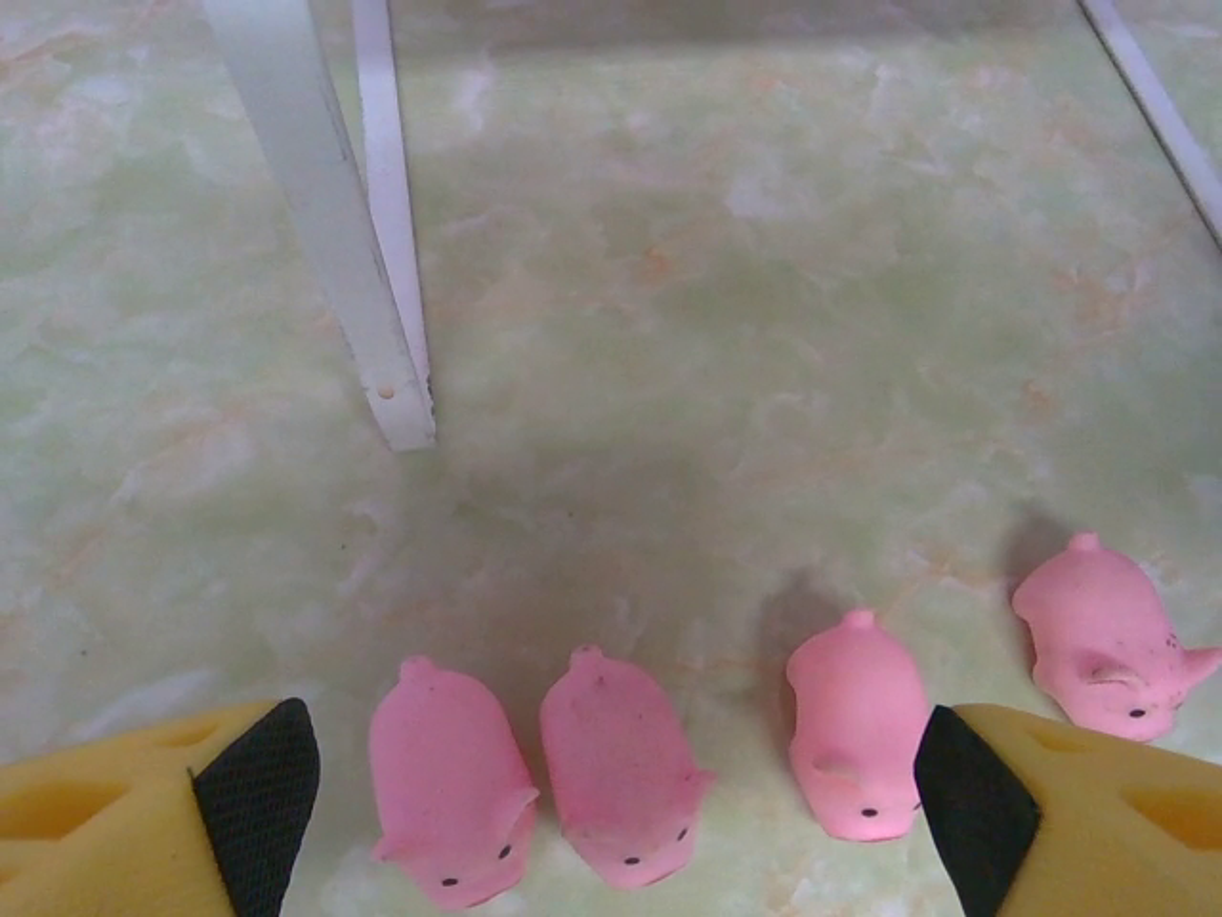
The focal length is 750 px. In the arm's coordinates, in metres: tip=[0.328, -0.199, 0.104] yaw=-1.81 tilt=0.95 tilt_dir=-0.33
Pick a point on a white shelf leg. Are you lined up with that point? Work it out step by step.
White shelf leg: pixel (270, 37)
Going straight down, the gripper lands at: (582, 734)
Gap right in the picture ~ -0.046 m
Gap up in the picture ~ 0.068 m
Picture right, in the arm's axes = (cos(yaw), sin(yaw)) = (cos(-1.81), sin(-1.81)) = (-0.237, -0.972)
Picture up, in the arm's axes = (-sin(yaw), cos(yaw)) = (0.972, -0.237)
Move = gap right * picture right + gap up * picture up = -0.046 * (-0.237, -0.972) + 0.068 * (0.972, -0.237) = (0.077, 0.029) m
Goal = tip + move = (0.328, -0.199) + (0.077, 0.029) = (0.405, -0.170) m
Length of the move = sqrt(0.077**2 + 0.029**2) = 0.082 m
Lined up (within 0.02 m)? 0.082 >= 0.02, so no
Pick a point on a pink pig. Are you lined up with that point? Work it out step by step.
Pink pig: pixel (455, 793)
Going straight down, the gripper lands at: (582, 734)
Gap right in the picture ~ -0.024 m
Gap up in the picture ~ -0.012 m
Picture right, in the arm's axes = (cos(yaw), sin(yaw)) = (cos(-1.81), sin(-1.81)) = (-0.237, -0.972)
Picture up, in the arm's axes = (-sin(yaw), cos(yaw)) = (0.972, -0.237)
Move = gap right * picture right + gap up * picture up = -0.024 * (-0.237, -0.972) + (-0.012) * (0.972, -0.237) = (-0.006, 0.026) m
Goal = tip + move = (0.328, -0.199) + (-0.006, 0.026) = (0.322, -0.173) m
Length of the move = sqrt((-0.006)**2 + 0.026**2) = 0.027 m
Lined up (within 0.02 m)? 0.027 >= 0.02, so no
